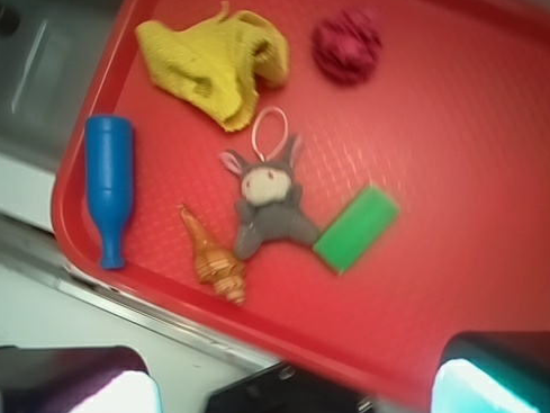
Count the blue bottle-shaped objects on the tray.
Just one
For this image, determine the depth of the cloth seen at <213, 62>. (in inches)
roughly 10.6 inches
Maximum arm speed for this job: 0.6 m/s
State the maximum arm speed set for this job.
0.6 m/s
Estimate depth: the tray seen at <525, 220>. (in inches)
roughly 10.3 inches
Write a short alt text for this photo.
A red tray holding a handful of small, colourful objects, seen from above.
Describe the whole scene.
A red textured tray holds a crumpled yellow cloth, a crinkled dark pink ball, a blue bottle-shaped object, a grey plush toy with a loop, an orange-brown spiral shell and a green block. Grey and white surfaces show beyond the tray's edge on the left, and dark gripper parts show along the bottom of the view.
